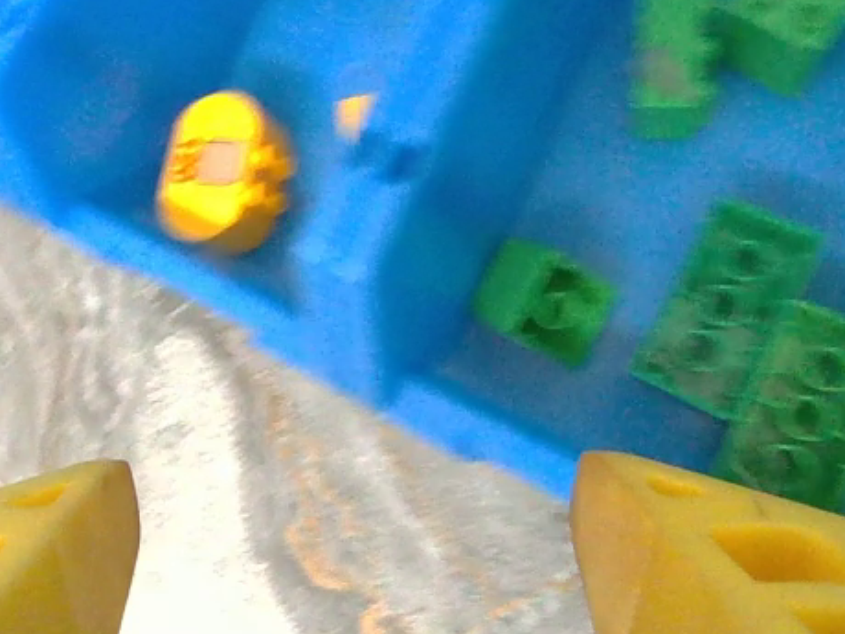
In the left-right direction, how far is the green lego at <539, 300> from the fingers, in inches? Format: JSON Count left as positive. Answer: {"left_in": -2.6}
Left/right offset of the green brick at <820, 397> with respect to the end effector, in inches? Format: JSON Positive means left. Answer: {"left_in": -5.5}
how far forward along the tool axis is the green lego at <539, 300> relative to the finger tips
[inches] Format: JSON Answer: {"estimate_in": 5.6}
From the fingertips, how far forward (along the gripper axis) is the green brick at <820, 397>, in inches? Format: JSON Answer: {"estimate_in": 3.8}
